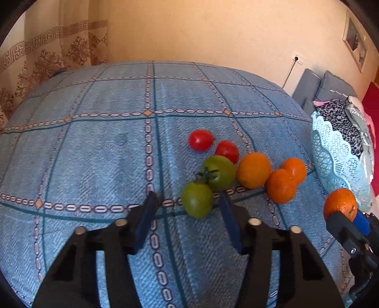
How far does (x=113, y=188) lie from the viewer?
0.404ft

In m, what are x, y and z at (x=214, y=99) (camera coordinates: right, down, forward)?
(0.048, -0.103, 0.246)

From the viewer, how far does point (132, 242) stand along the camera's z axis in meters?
0.065

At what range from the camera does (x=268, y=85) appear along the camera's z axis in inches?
14.87

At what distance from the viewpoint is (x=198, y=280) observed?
8.7 centimetres

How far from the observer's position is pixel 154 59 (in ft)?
2.703

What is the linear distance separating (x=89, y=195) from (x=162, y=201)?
72 mm

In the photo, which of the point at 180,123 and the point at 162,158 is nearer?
the point at 162,158

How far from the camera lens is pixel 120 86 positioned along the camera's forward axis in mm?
227

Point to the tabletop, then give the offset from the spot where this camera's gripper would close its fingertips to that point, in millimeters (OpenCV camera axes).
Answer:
[95, 142], offset (-111, -53, 18)

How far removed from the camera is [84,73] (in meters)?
0.258

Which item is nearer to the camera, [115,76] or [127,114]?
[127,114]

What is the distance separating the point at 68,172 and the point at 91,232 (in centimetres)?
9.2

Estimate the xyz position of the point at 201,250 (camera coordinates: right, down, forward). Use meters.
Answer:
(0.012, 0.079, 0.105)

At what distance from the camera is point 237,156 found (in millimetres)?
152

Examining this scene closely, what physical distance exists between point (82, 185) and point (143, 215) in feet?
0.271

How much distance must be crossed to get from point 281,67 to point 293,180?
53.09 inches

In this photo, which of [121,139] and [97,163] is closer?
[97,163]
